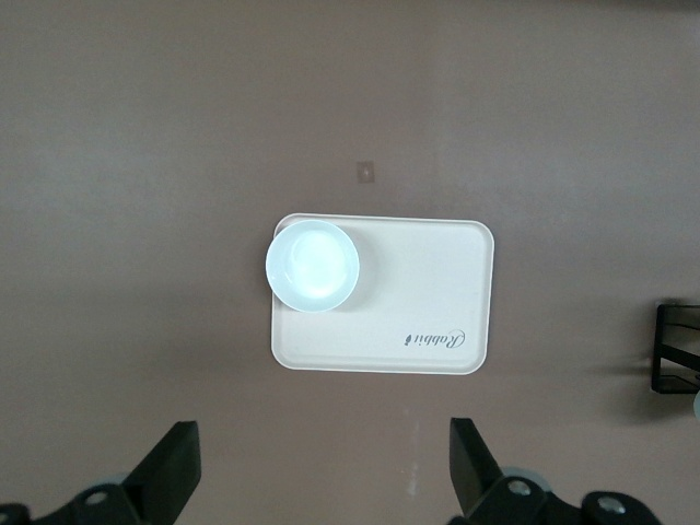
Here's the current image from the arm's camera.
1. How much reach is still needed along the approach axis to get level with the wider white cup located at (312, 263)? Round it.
16 inches
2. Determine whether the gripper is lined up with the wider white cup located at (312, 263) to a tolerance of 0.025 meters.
no
